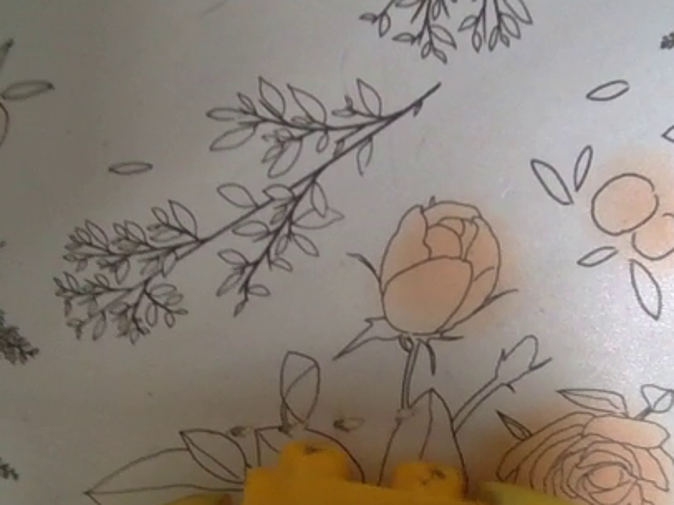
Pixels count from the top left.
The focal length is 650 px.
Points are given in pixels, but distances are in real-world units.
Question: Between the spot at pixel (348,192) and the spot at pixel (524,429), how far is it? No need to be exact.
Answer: 4 centimetres

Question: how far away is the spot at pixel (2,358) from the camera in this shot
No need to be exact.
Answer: 9 centimetres

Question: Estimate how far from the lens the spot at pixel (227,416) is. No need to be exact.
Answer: 9 centimetres

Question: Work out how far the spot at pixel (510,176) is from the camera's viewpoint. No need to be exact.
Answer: 9 centimetres

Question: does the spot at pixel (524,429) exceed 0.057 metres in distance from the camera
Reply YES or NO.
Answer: YES

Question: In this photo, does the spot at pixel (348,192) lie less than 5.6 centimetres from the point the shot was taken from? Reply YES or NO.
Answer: NO

